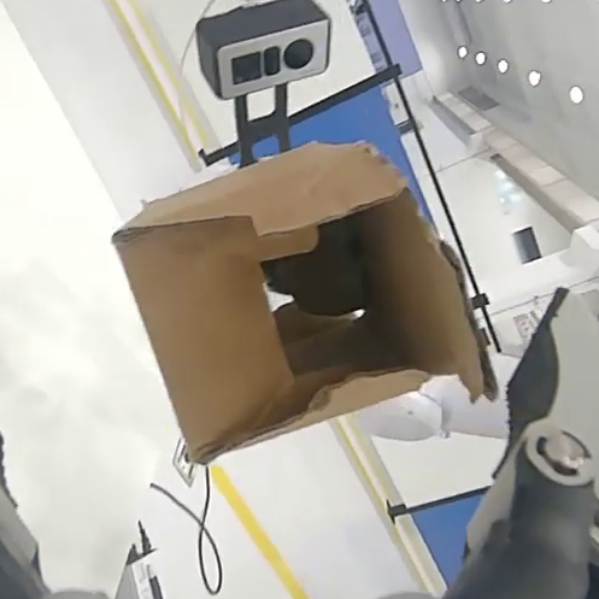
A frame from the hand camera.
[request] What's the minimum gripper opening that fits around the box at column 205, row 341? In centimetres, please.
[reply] 9.1
